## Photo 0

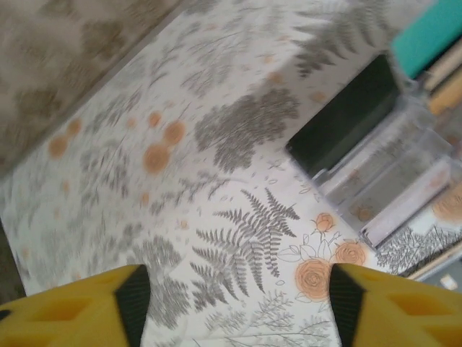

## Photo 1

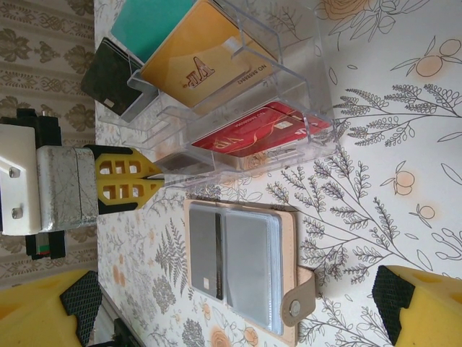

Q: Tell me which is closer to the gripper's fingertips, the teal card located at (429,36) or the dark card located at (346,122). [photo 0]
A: the dark card
